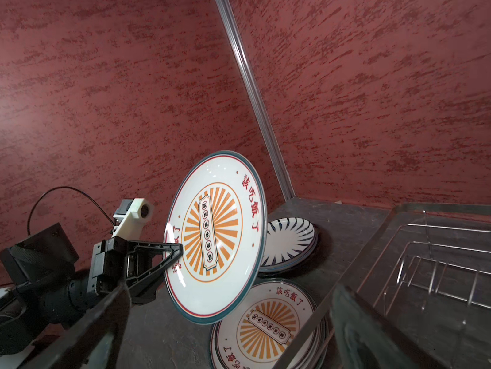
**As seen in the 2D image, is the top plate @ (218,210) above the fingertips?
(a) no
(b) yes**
b

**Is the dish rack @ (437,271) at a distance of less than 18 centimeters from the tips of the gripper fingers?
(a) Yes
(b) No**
b

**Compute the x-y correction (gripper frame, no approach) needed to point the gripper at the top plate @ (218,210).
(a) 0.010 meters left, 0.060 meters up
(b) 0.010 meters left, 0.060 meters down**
b

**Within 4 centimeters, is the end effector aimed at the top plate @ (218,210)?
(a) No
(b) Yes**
a

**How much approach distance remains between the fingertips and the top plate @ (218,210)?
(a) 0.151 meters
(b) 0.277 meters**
a

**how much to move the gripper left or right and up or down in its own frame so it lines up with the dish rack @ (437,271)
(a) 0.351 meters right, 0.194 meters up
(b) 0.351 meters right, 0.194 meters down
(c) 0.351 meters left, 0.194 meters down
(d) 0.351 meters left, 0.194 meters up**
b

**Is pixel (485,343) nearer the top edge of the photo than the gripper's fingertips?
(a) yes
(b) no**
b

